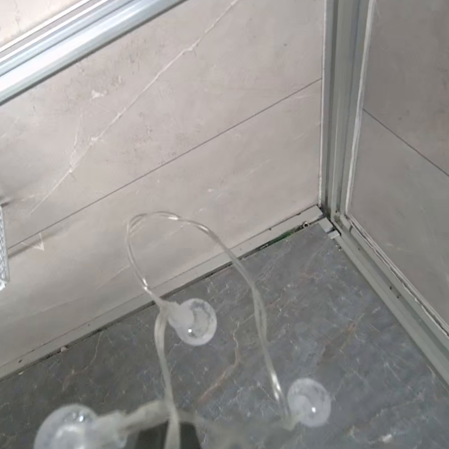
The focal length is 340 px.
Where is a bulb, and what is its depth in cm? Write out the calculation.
Position in the image: (309, 401)
Edge pixels: (287, 402), (330, 402)
Size in the image = 330 - 287 = 43 px
True size ≈ 5.4 cm
Depth = focal length · true size / size in the image = 340 · 5.4 / 43 = 42.7 cm
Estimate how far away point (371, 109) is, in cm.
42.9
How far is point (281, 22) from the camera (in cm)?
35.3
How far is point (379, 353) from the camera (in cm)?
46.1
